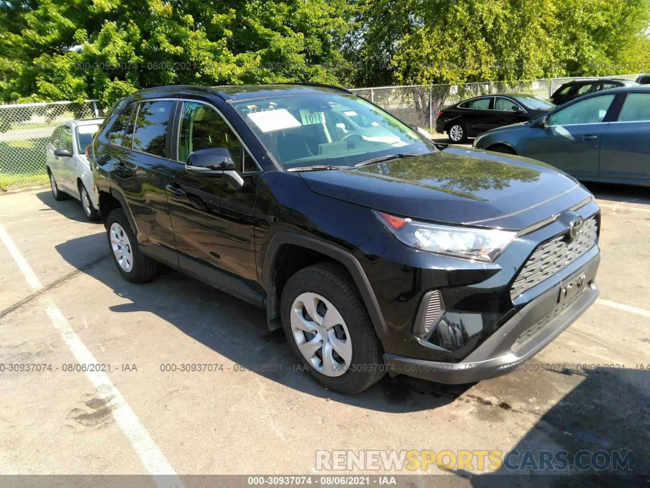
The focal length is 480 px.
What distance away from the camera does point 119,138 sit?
495 centimetres

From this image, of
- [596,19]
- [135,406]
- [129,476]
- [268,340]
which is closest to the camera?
[129,476]

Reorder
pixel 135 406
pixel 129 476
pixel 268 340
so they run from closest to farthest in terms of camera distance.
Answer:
pixel 129 476 → pixel 135 406 → pixel 268 340

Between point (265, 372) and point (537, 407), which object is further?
point (265, 372)

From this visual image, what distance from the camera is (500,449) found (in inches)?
99.3

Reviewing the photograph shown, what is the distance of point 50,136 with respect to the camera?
32.5ft

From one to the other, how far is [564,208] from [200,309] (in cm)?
314

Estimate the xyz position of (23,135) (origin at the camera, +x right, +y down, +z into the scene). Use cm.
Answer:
(-792, -284, 1258)

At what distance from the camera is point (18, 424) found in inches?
119

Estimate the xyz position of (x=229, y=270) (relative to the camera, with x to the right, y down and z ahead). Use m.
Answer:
(-0.72, 0.20, 3.62)

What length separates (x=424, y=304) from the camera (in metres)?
2.41

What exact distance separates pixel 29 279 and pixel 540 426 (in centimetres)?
556

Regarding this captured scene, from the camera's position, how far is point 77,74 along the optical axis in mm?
12922

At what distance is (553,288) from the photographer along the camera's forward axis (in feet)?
8.73

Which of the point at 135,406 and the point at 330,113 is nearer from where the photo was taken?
the point at 135,406

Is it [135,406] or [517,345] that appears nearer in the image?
[517,345]

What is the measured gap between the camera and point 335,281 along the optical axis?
274 cm

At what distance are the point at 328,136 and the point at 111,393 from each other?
7.78 ft

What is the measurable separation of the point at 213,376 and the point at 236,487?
1.07 meters

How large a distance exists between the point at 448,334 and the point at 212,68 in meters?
12.3

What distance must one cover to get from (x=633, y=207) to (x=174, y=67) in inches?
465

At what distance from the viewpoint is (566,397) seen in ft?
9.44

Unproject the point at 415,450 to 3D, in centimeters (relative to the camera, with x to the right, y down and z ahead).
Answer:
(49, 110, 256)
